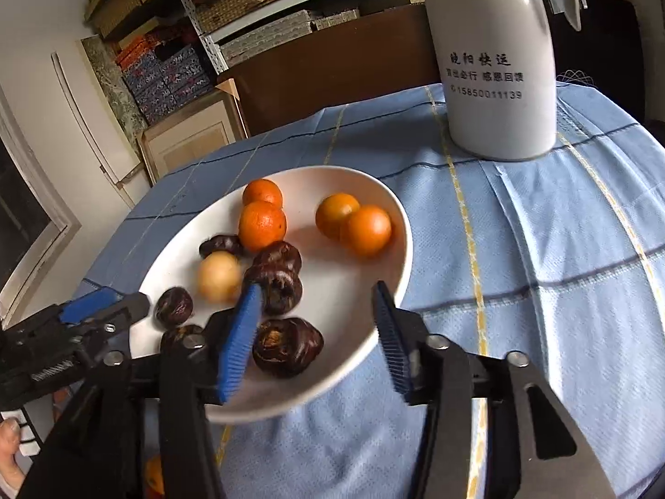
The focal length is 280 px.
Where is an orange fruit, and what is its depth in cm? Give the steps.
Position in the image: (337, 206)
Edge pixels: (322, 233), (346, 194)
Size in the image = √((346 − 322)² + (233 − 194)²) = 46 px
Real size ≈ 3.8 cm
Depth = focal length × real size / size in the image = 280 × 3.8 / 46 = 23.1 cm
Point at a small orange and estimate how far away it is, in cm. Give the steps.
Position in the image: (367, 227)
Edge pixels: (349, 249), (384, 210)
Size in the image = √((384 − 349)² + (249 − 210)²) = 52 px
Real size ≈ 3.8 cm
Depth = focal length × real size / size in the image = 280 × 3.8 / 52 = 20.5 cm
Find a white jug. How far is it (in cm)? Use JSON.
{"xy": [490, 30], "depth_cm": 17.3}
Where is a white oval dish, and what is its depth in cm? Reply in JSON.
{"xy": [337, 279], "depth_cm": 21.1}
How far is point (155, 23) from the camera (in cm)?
103.7
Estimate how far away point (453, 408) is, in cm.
4.8
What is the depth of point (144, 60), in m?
1.108
